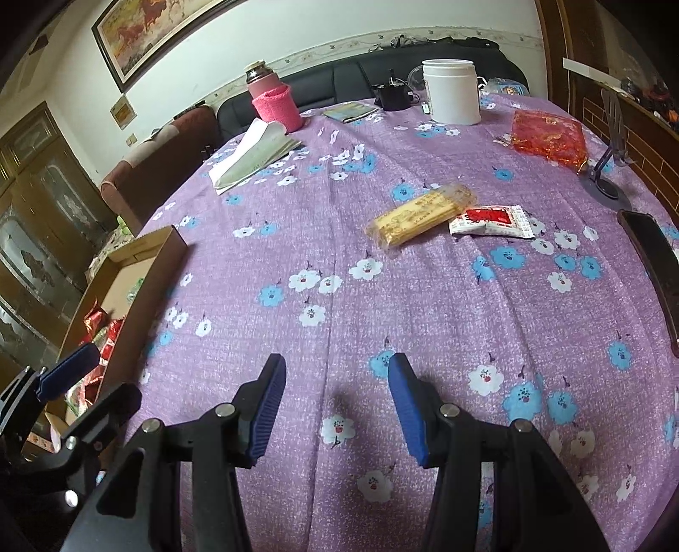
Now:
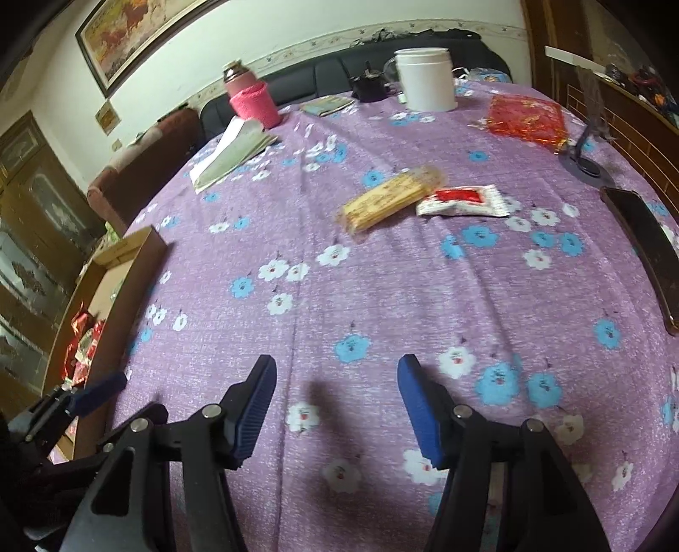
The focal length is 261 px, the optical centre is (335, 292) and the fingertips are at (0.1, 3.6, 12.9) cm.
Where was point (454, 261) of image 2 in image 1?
[485, 282]
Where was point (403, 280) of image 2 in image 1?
[436, 298]
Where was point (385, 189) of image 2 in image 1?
[418, 205]
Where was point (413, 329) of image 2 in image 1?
[445, 347]
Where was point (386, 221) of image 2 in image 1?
[418, 238]
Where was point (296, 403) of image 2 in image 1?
[330, 416]
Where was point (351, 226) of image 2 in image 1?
[385, 241]
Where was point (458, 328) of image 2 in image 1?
[488, 347]
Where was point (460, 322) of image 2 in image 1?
[489, 342]
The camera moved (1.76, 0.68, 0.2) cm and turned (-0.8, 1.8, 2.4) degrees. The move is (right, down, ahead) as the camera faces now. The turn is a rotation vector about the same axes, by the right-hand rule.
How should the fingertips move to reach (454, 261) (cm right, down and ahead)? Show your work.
Match in image 1: (485, 282)
Lens distortion: too large to triangulate
Depth by eye ≈ 15.1 cm
Right of the camera ≈ 7.5 cm
Down from the camera ≈ -2.0 cm
From the fingertips = (right, down, depth) − fingertips = (7.5, -2.0, 15.1) − (0.1, 3.6, 12.9) = (7.4, -5.6, 2.2) cm
Between the fingers? no
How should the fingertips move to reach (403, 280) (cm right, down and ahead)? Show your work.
Match in image 1: (436, 298)
Lens distortion: too large to triangulate
Depth by eye ≈ 16.1 cm
Right of the camera = (x − centre x) × depth ÷ focal length = (403 − 335) × 16.1 ÷ 261 = 4.2 cm
Down from the camera = (y − centre y) × depth ÷ focal length = (280 − 292) × 16.1 ÷ 261 = -0.7 cm
From the fingertips = (right, down, depth) − fingertips = (4.2, -0.7, 16.1) − (0.1, 3.6, 12.9) = (4.1, -4.3, 3.2) cm
Between the fingers? no
